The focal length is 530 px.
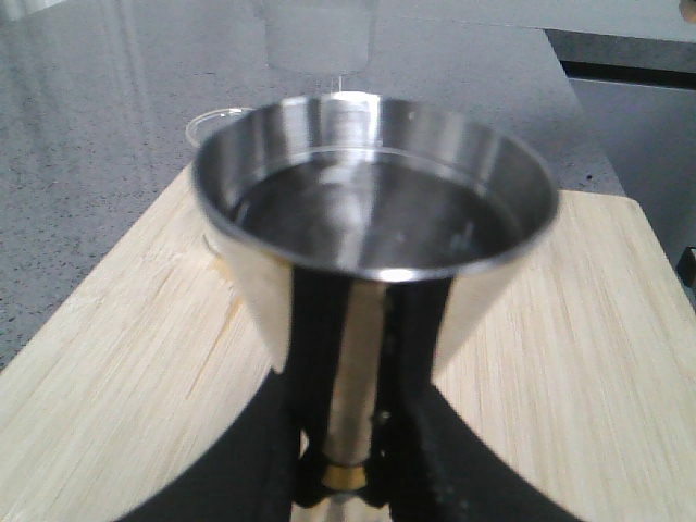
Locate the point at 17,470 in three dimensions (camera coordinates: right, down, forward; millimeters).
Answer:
(-104, 73, 170)

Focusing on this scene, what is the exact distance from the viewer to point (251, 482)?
0.223 ft

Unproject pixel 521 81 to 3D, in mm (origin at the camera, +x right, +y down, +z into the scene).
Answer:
(177, -162, 552)

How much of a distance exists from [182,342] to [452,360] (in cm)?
10.9

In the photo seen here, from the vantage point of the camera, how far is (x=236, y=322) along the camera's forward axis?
228 mm

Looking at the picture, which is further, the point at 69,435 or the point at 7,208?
the point at 7,208

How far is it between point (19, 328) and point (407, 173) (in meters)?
0.22

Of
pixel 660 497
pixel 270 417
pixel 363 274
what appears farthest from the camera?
pixel 660 497

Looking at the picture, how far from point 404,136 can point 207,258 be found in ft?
0.59

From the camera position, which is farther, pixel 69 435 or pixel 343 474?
pixel 69 435

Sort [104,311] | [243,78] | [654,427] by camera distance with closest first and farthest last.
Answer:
1. [654,427]
2. [104,311]
3. [243,78]

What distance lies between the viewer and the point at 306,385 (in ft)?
0.24

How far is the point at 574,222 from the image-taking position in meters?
0.30

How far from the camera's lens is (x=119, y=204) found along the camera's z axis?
0.33 m

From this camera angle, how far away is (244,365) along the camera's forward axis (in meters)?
0.21

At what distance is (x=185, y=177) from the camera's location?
32.5 centimetres

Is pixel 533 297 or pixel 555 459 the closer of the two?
pixel 555 459

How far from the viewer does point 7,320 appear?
0.808 ft

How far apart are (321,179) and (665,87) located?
82.5 centimetres

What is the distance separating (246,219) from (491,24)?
74.5 cm

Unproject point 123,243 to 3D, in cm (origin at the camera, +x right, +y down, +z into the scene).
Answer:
(-11.2, 0.2, 26.8)

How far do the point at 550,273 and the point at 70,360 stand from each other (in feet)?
0.71

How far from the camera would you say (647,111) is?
785 millimetres
